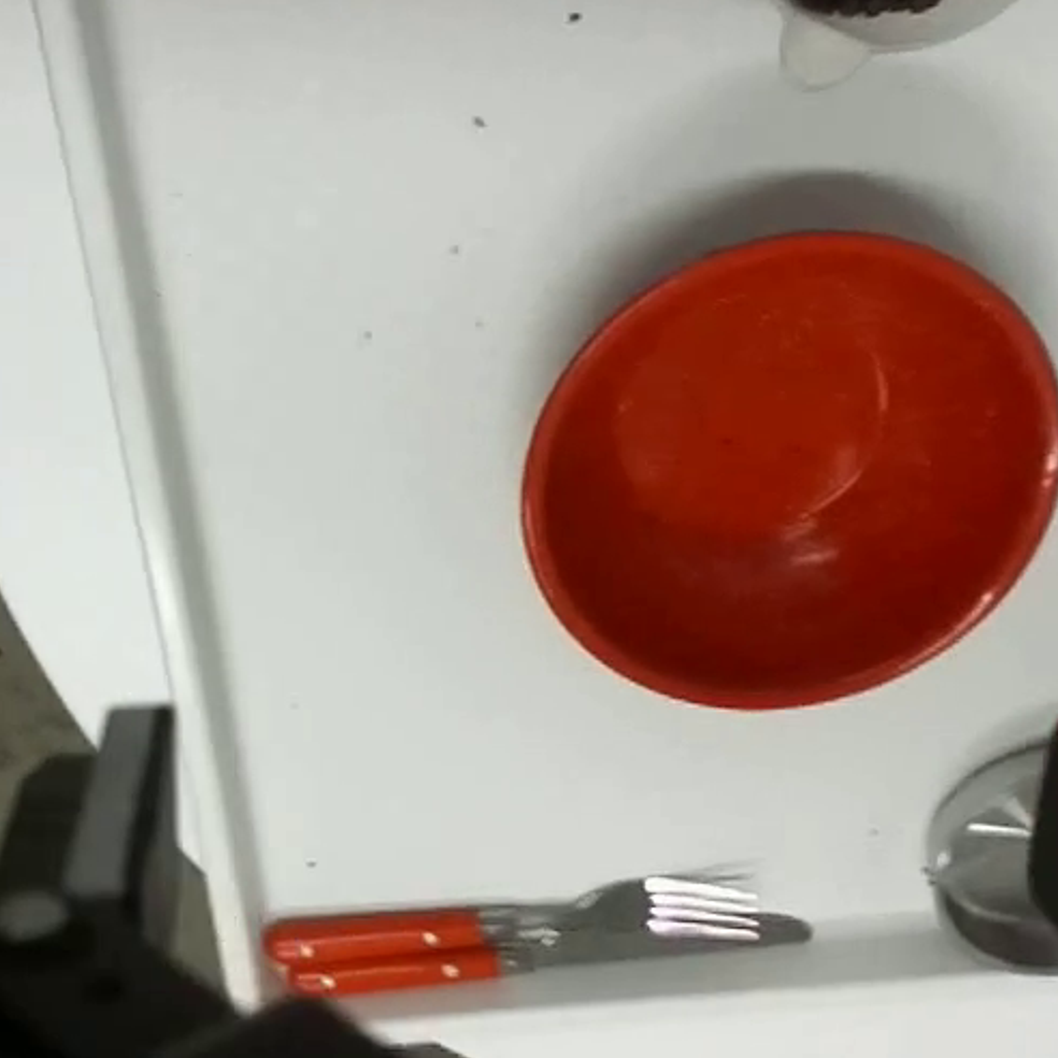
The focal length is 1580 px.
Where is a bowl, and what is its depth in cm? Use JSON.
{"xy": [794, 456], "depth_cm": 53.7}
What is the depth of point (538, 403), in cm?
53.2
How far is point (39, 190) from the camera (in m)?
0.500
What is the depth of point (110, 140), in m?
0.492
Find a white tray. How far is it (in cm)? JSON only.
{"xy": [433, 112], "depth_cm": 48.6}
